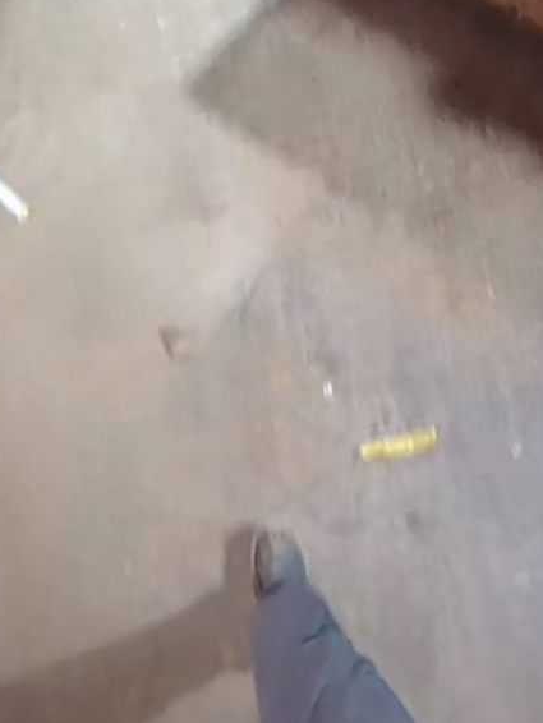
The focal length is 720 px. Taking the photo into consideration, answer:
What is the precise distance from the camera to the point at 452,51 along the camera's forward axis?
2.13 m

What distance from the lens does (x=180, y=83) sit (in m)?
1.91

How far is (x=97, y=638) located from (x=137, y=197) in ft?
3.24

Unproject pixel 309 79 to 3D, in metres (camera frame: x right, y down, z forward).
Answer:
(0.105, -0.772, 1.961)

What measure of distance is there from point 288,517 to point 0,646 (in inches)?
24.79

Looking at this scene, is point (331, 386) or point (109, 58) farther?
point (109, 58)

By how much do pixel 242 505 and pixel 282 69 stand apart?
119.6 cm

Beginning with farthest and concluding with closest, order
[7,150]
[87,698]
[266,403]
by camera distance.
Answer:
[7,150] → [266,403] → [87,698]

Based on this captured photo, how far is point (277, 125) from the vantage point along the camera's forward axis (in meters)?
1.91

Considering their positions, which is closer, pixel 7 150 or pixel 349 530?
pixel 349 530

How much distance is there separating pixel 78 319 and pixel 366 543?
0.80 meters

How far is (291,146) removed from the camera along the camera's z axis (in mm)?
1895

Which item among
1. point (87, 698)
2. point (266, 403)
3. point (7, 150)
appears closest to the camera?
point (87, 698)

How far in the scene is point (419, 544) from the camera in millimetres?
1531

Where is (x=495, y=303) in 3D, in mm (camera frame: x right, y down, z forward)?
(545, -142, 1757)

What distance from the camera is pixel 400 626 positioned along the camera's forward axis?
1.48 m

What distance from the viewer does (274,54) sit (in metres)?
1.99

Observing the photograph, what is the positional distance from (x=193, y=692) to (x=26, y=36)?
1698 mm

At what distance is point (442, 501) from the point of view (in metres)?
1.56

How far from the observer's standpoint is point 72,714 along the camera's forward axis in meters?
1.39

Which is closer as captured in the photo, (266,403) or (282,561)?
(282,561)

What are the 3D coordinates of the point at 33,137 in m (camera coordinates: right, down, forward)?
(-0.610, -0.576, 1.832)

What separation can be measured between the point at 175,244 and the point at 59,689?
983 mm
